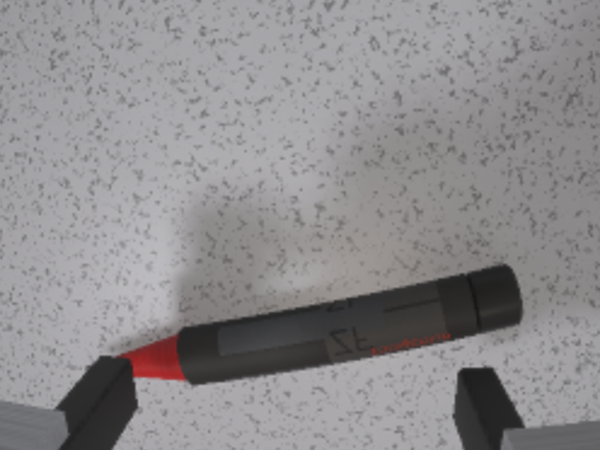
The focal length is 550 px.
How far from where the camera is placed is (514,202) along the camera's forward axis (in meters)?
0.138

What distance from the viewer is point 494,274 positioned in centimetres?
13.1

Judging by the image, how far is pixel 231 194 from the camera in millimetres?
146

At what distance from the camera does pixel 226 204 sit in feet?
0.480

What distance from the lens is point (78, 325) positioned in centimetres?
16.0

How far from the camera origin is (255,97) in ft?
0.456

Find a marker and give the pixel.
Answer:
[337, 330]

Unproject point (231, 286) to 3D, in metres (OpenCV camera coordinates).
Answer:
(-0.019, 0.017, 0.152)

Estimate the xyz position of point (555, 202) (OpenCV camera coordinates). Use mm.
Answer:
(68, -6, 137)

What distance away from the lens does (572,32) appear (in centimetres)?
12.6

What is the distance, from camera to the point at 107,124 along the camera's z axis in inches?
5.71
